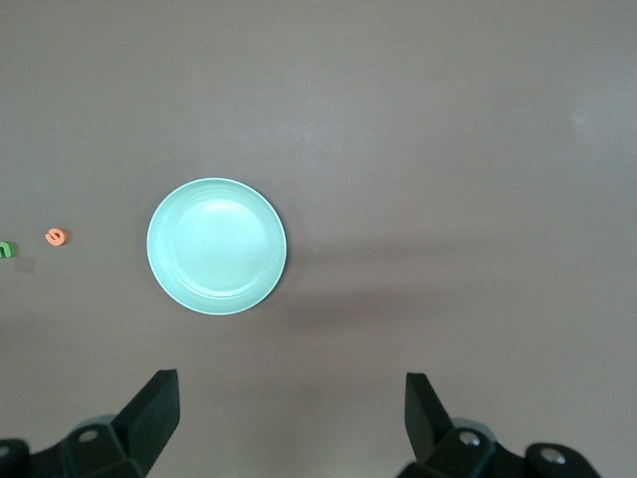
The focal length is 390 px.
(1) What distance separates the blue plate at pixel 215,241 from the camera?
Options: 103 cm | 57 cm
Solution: 57 cm
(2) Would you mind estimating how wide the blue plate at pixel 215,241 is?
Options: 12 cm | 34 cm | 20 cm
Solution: 20 cm
